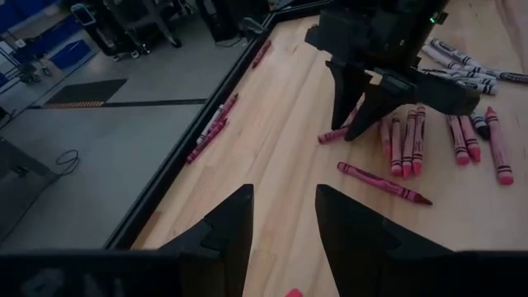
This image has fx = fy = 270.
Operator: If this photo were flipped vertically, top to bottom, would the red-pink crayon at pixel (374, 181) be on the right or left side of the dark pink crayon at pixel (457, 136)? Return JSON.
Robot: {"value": "left"}
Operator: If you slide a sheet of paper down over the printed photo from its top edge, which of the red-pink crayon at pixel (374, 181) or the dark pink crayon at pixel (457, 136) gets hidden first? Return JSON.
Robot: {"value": "the dark pink crayon"}
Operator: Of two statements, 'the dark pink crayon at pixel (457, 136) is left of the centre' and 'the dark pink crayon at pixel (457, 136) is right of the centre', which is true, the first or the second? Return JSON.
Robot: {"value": "the second"}
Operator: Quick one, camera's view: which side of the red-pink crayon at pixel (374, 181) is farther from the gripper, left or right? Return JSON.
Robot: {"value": "right"}
